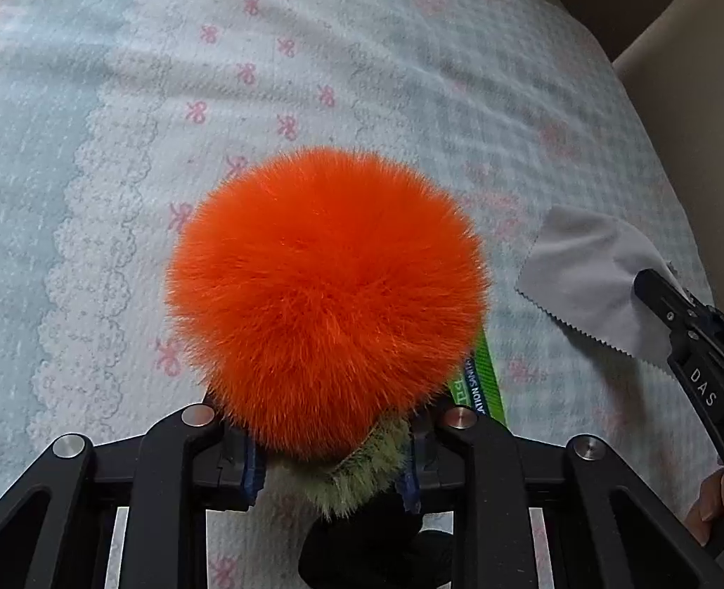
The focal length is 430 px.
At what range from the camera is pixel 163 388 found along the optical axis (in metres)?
0.157

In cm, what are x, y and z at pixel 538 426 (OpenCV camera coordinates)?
(9.9, 7.6, 22.3)

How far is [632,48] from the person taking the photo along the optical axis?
562 millimetres

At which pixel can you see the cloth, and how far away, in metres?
(587, 281), 0.244 metres

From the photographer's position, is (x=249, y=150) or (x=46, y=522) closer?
(x=46, y=522)

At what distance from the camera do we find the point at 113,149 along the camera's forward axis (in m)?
0.171

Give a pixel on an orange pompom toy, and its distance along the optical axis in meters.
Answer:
(327, 302), 0.074 meters

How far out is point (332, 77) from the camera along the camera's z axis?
23.4 cm

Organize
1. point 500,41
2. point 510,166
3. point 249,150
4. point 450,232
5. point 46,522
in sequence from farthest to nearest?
1. point 500,41
2. point 510,166
3. point 249,150
4. point 450,232
5. point 46,522

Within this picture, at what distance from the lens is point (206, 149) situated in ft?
0.628

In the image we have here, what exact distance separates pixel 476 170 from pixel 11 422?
11.11 inches

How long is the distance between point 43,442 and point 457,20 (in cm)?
40.2

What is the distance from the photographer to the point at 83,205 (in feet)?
0.524

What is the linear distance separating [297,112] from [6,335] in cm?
18.3

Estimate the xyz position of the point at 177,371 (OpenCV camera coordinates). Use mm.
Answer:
(-73, 33, 162)

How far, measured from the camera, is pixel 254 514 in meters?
0.157

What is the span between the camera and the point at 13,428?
12.5cm

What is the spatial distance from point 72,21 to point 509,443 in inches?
11.23

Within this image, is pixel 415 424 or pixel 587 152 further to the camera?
pixel 587 152
